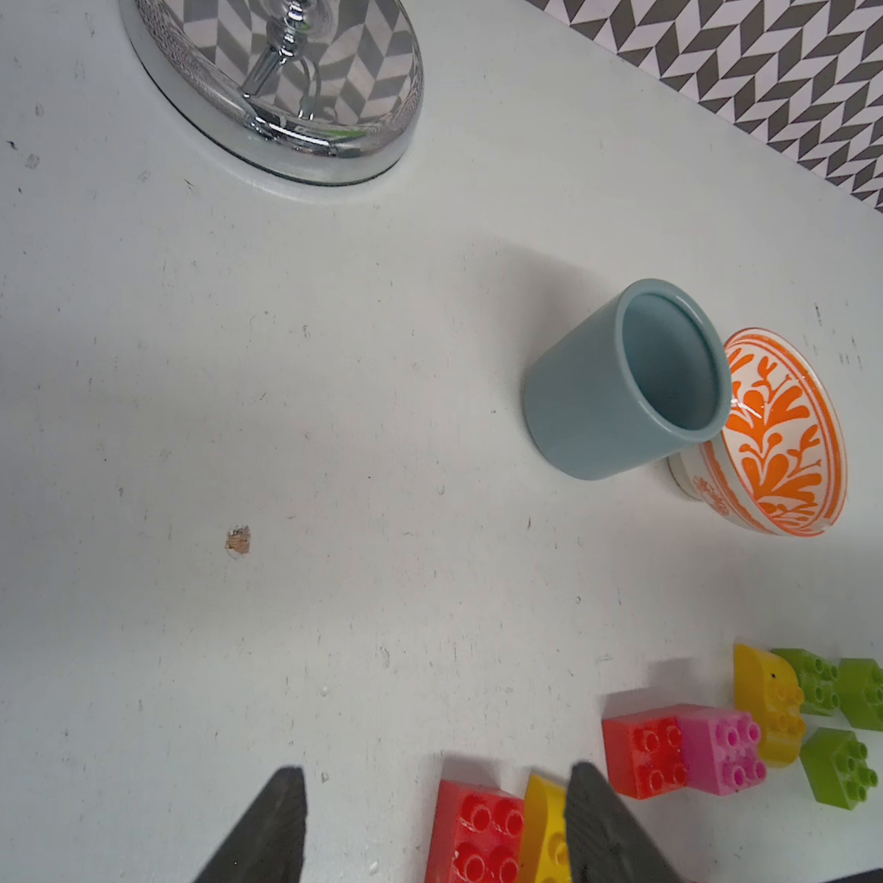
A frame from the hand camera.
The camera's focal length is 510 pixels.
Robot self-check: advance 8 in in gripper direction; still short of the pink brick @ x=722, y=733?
No
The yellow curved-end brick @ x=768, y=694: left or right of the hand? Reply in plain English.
Relative to the gripper, the yellow curved-end brick @ x=768, y=694 is on the right.
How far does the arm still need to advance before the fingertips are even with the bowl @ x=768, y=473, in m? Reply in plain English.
Ignoring sideways offset, the bowl @ x=768, y=473 is ahead of the fingertips along the tool axis by 0.242 m.
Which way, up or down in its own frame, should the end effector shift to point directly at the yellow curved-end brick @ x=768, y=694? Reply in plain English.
For pointing at the yellow curved-end brick @ x=768, y=694, the required vertical shift in gripper coordinates is down.
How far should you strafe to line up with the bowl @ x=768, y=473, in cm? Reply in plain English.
The lateral shift required before the jaws line up with the bowl @ x=768, y=473 is 23.1 cm to the right.
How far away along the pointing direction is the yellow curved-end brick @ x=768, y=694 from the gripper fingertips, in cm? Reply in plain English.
Along where the gripper points, the separation between its tips and the yellow curved-end brick @ x=768, y=694 is 15.6 cm.
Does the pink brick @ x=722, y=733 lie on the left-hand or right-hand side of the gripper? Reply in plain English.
Relative to the end effector, the pink brick @ x=722, y=733 falls on the right.
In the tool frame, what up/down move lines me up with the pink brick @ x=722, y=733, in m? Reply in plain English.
The TCP, moving up or down in the gripper's frame to center on the pink brick @ x=722, y=733, needs to go 0.124 m down.
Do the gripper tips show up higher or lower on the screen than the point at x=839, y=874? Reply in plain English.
The gripper tips are higher in the camera image.
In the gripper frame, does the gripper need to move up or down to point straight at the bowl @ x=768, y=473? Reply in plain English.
In gripper coordinates, the vertical direction toward the bowl @ x=768, y=473 is down.
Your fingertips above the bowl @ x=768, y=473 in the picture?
No.
